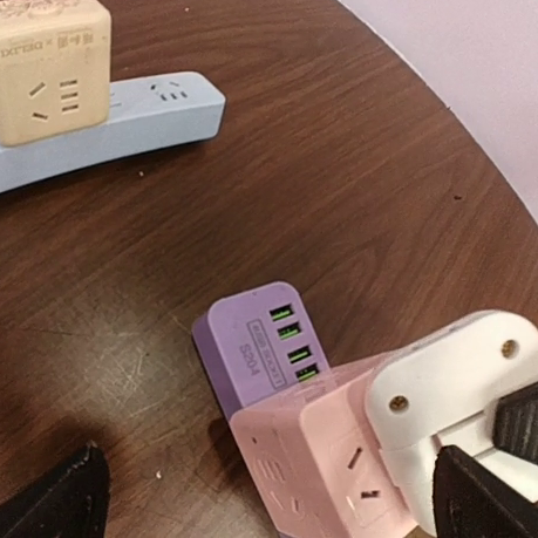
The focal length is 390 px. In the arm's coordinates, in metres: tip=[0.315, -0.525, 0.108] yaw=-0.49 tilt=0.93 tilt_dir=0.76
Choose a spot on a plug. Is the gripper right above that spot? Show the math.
Plug: at (43, 39)
Going straight down, the gripper lands at: (192, 456)
Error right in the picture ≈ -0.097 m
Error up in the picture ≈ 0.141 m
Picture right, in the arm's axes = (cos(yaw), sin(yaw)) = (cos(-0.49), sin(-0.49)) = (0.882, -0.471)
Picture up, in the arm's axes = (-sin(yaw), cos(yaw)) = (0.471, 0.882)
Move = error right × picture right + error up × picture up = -0.097 × (0.882, -0.471) + 0.141 × (0.471, 0.882) = (-0.019, 0.170) m
New position = tip + move = (0.315, -0.525) + (-0.019, 0.170) = (0.296, -0.355) m
Length of the move = √((-0.019)² + 0.170²) = 0.171 m
Lined up (within 0.02 m)? 0.171 ≥ 0.02, so no
